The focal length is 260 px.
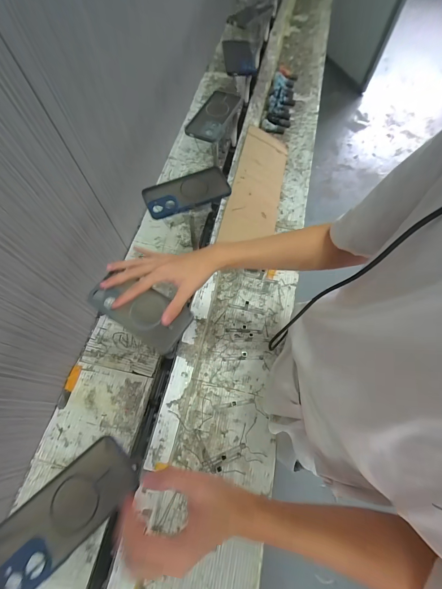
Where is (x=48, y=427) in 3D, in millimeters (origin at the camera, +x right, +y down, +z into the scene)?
(-382, 295, 581)

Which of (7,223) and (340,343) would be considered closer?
(340,343)

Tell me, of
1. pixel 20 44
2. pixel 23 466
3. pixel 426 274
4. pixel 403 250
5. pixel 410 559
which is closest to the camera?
pixel 426 274

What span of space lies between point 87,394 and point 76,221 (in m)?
0.390

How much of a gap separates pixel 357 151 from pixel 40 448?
2.767 metres

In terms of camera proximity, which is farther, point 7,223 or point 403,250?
point 7,223

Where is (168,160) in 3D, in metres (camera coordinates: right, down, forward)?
(-0.189, -0.481, 0.941)

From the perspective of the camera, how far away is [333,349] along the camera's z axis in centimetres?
34.4

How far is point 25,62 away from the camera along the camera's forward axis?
1.241 ft

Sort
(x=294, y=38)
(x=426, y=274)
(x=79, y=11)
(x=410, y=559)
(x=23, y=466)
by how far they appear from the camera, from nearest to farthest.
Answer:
(x=426, y=274) < (x=410, y=559) < (x=79, y=11) < (x=23, y=466) < (x=294, y=38)

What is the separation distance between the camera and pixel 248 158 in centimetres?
92.7

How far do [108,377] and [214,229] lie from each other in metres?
0.499

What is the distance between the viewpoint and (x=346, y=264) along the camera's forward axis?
431mm

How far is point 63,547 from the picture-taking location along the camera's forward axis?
0.285 meters

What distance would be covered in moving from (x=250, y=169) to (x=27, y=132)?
68.9 cm

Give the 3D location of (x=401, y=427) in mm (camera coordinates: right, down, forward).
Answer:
(156, 115, 227)

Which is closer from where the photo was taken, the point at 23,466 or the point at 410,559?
the point at 410,559

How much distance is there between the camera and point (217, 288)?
31.54 inches

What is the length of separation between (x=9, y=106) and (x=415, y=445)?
612mm

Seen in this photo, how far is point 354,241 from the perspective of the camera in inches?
14.31

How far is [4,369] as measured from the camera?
44.2 cm

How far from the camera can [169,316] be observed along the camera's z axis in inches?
15.15

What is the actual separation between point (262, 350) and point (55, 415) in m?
0.521
